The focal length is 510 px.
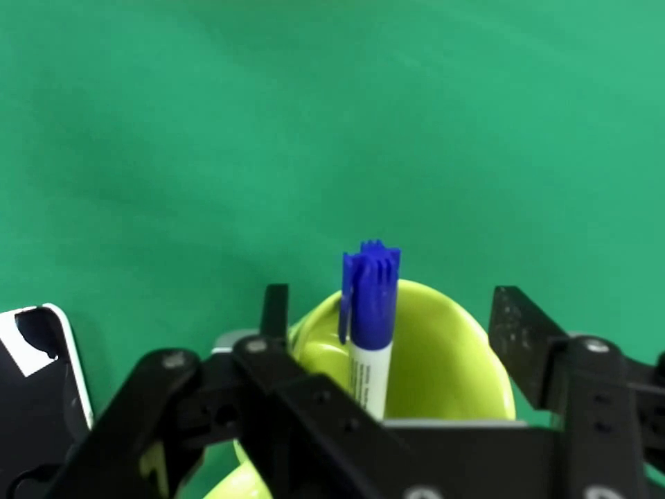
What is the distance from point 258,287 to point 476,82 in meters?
0.242

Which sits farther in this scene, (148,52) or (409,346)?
(148,52)

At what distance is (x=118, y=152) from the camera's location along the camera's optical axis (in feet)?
0.872

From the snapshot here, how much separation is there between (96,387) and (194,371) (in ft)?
0.459

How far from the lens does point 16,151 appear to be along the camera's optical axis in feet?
0.808

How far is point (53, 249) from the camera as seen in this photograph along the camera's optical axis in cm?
23.6

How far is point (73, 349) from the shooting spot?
0.220 m

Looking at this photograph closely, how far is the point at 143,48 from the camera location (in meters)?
0.295

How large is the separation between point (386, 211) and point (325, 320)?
0.486 feet

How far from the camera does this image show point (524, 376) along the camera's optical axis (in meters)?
0.145

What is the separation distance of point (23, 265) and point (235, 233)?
4.07 inches

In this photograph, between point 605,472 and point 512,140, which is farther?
point 512,140

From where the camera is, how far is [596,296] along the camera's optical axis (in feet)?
1.167

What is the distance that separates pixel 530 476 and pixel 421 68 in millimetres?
337

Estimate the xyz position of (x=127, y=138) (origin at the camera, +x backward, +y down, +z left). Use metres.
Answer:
(-0.271, -0.061, 0.112)

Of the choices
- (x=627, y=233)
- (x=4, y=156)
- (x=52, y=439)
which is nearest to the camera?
(x=52, y=439)

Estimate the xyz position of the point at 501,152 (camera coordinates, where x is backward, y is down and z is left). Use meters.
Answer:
(-0.373, -0.070, -0.120)

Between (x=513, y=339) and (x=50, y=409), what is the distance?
186mm

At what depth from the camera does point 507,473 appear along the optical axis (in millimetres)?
86

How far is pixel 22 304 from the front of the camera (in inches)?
8.76

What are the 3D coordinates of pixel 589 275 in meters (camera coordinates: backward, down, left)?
(-0.360, 0.018, -0.175)

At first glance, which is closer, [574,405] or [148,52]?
[574,405]

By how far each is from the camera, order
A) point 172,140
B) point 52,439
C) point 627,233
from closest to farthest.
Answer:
point 52,439 → point 172,140 → point 627,233
